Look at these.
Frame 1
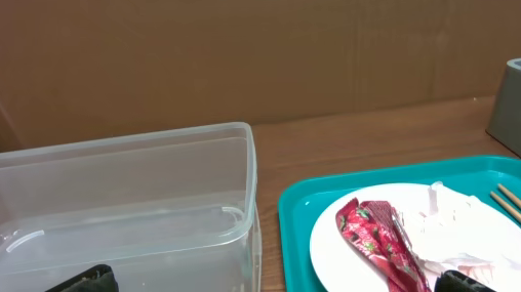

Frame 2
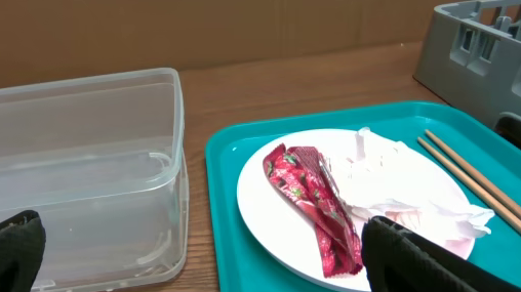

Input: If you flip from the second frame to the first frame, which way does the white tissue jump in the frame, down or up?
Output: down
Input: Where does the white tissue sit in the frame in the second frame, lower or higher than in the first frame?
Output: higher
